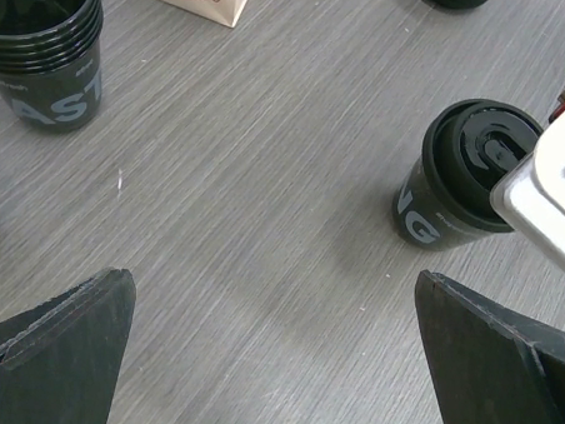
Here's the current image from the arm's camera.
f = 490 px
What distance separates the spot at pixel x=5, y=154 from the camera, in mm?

357 millimetres

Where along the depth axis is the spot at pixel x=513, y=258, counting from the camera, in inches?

16 inches

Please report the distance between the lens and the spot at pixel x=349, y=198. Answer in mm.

400 millimetres

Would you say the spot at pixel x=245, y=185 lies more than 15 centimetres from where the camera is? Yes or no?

Yes

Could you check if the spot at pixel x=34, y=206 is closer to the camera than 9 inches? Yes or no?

No

